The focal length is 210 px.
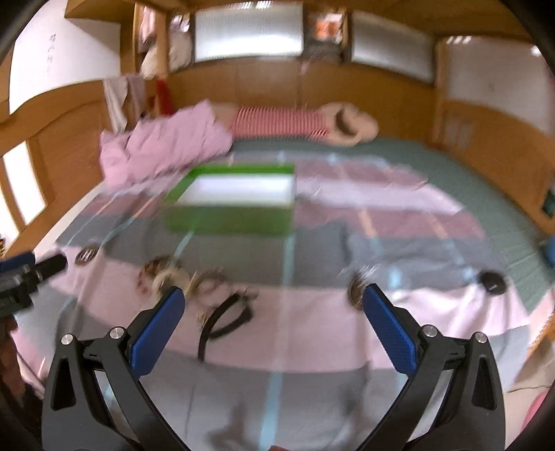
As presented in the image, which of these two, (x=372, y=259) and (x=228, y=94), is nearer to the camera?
(x=372, y=259)

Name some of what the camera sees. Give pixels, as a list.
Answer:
- black looped band (225, 318)

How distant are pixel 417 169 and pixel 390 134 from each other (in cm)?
66.4

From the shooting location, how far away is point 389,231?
0.423m

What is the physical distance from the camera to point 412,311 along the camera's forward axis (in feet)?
0.849

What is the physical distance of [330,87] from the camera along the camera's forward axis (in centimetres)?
110.8

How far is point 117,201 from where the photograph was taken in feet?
1.802

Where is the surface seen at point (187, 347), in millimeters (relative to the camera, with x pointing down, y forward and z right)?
(159, 232, -114)

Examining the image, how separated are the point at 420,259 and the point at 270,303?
0.979 ft

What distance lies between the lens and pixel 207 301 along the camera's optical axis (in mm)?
295

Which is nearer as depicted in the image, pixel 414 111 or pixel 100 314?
pixel 100 314

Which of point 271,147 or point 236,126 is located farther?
point 236,126

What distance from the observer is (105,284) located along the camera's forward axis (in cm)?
29.8

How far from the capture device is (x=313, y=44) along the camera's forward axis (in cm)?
110.2

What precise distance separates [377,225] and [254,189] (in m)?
0.324

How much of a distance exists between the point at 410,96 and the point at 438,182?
0.896m

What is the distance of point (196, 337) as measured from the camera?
0.245 meters

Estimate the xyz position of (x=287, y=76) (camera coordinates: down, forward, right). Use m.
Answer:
(-0.912, 1.076, 0.080)
